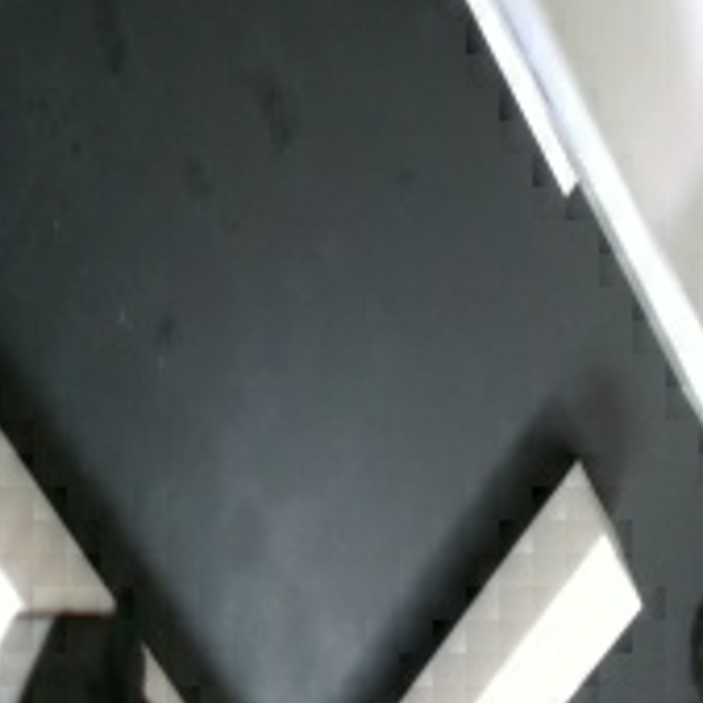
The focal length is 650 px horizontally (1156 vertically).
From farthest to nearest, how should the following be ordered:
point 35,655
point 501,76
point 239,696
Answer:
1. point 239,696
2. point 501,76
3. point 35,655

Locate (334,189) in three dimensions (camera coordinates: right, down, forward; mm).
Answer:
(-6, -31, 222)

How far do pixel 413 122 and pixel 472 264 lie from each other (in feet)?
0.11

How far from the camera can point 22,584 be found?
22.8 centimetres

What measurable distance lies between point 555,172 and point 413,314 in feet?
0.18

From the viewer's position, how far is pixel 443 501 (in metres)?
0.24

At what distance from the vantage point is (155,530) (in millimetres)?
252

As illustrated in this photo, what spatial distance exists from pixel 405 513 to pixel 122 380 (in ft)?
0.35

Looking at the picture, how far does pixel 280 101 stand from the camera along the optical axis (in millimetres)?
217

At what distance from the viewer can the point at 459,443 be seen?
239 mm

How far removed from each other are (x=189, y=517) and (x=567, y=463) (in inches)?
5.54

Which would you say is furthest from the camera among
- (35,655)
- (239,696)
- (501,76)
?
(239,696)

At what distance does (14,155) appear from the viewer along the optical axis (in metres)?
0.23

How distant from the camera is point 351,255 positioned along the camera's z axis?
8.92 inches

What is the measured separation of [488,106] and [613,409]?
0.255 ft

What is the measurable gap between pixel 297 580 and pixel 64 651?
0.579 feet

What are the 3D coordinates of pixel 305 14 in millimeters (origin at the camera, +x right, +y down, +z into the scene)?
(-15, -61, 211)

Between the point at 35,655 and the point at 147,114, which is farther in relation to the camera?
the point at 147,114

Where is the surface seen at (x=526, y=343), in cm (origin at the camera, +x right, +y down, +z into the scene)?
(6.2, -0.2, 23.1)

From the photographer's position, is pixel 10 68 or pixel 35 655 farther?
pixel 10 68

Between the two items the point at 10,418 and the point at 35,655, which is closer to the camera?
the point at 35,655

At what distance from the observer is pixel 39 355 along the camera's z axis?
23.9cm

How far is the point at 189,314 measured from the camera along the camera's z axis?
0.23m
